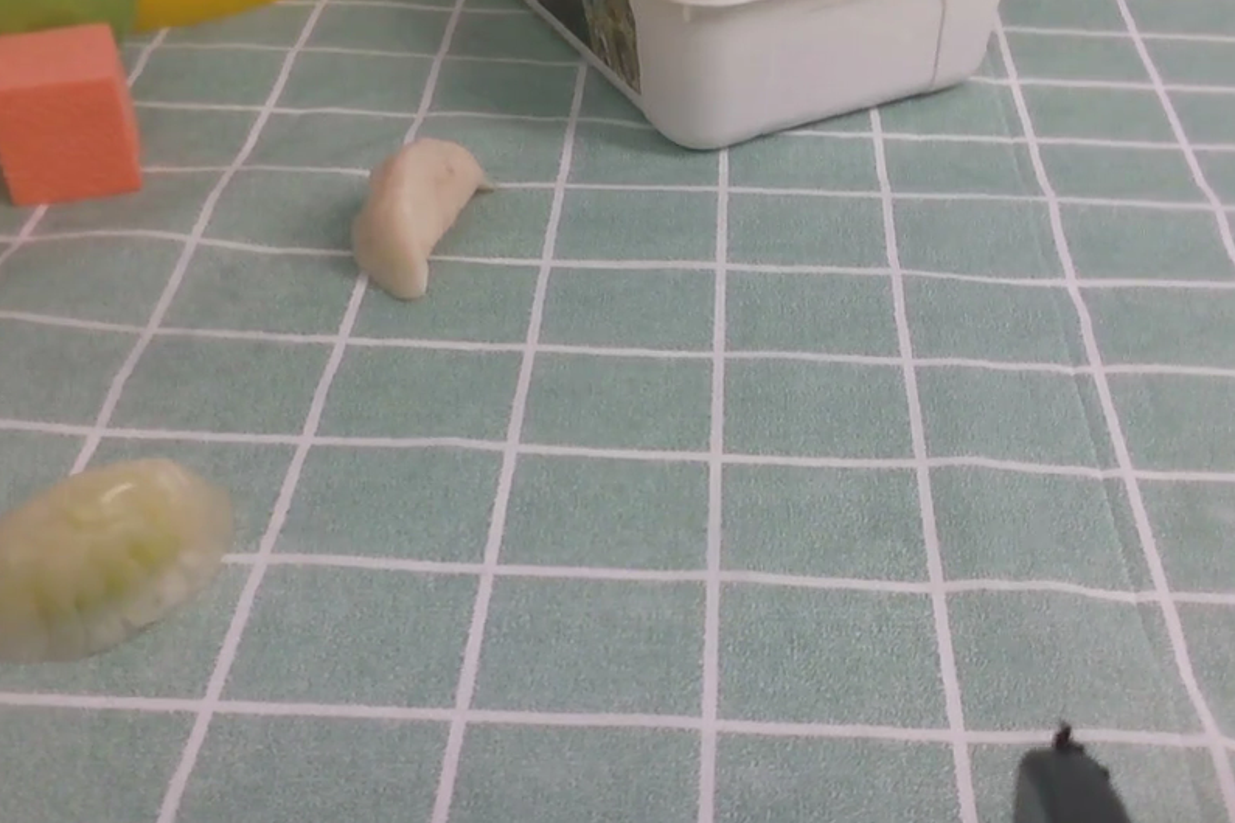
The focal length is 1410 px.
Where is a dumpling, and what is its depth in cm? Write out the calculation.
Position in the image: (97, 558)
Opposite edges: (47, 491), (132, 635)
Apparent size = √((132 - 47)² + (635 - 491)²) = 167 px
Real size ≈ 3.3 cm
Depth = focal length × real size / apparent size = 1410 × 3.3 / 167 = 27.9 cm
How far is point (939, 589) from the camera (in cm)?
30.2
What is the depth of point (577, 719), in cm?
27.5
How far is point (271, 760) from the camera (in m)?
0.267
